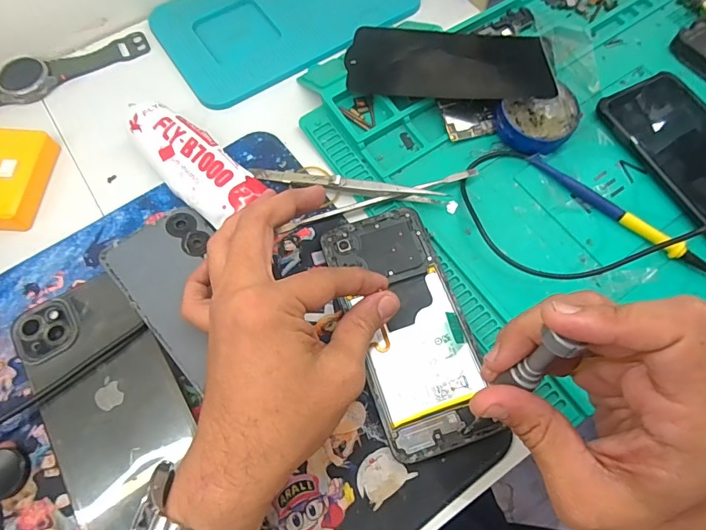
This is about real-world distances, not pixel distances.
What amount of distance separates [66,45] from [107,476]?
1.237 ft

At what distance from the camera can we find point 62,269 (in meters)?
0.325

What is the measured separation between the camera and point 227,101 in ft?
1.263

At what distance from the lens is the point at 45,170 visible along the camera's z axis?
355mm

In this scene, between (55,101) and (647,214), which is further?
(55,101)

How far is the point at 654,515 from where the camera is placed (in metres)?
0.181

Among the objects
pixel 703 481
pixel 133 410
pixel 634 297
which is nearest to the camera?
pixel 703 481

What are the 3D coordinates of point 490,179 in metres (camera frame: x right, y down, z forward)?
(0.106, -0.066, 0.351)

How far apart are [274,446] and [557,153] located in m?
0.302

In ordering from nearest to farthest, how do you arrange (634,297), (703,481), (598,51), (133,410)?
(703,481), (133,410), (634,297), (598,51)

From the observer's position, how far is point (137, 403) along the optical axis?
0.279 m

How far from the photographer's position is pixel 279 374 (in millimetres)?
209

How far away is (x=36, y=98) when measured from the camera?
389mm

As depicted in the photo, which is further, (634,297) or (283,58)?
(283,58)

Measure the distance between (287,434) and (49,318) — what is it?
0.649ft

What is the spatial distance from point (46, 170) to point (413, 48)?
31.6cm

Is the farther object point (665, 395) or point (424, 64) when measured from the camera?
point (424, 64)

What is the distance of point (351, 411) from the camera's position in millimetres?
286

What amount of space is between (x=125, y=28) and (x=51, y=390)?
1.096 ft

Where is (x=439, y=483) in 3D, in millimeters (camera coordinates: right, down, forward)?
(51, 130, 268)

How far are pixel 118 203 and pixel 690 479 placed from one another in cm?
38.4

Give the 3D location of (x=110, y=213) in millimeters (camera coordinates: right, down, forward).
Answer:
(-186, -40, 346)

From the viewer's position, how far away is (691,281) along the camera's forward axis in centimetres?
31.9
